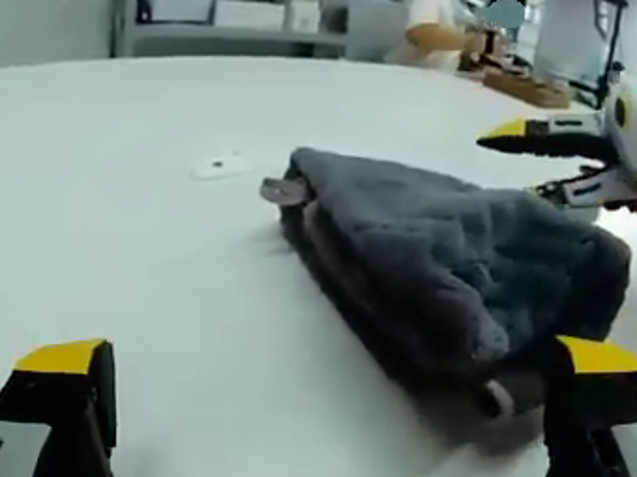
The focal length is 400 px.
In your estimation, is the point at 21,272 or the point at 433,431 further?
the point at 21,272

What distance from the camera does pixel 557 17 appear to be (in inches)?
176.25

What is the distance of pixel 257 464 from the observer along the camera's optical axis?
0.149 metres

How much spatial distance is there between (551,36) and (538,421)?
20.942 feet

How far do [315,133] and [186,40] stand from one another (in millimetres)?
2312

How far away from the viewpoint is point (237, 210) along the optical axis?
317 mm

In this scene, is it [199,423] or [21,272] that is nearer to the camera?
[199,423]

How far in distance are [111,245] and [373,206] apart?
17.7 cm

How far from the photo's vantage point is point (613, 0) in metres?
1.427

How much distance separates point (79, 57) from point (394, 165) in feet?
8.307

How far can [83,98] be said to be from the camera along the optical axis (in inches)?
19.43

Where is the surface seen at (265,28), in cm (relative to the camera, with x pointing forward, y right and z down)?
(224.7, -34.9, -131.2)

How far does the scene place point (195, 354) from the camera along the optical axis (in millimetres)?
193

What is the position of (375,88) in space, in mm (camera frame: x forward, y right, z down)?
(830, 127, -330)

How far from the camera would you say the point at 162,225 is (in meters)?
0.280

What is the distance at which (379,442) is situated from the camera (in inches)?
6.57

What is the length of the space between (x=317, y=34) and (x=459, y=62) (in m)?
1.190

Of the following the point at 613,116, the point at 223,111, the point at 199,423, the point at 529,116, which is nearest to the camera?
the point at 199,423

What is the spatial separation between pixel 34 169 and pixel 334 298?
0.302m

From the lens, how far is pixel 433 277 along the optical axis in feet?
0.603

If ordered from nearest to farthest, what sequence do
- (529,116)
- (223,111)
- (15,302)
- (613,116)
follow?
(15,302) < (613,116) < (223,111) < (529,116)

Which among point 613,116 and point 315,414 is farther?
point 613,116

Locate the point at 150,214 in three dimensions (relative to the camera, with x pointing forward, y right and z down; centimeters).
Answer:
(28.9, -13.0, -1.5)
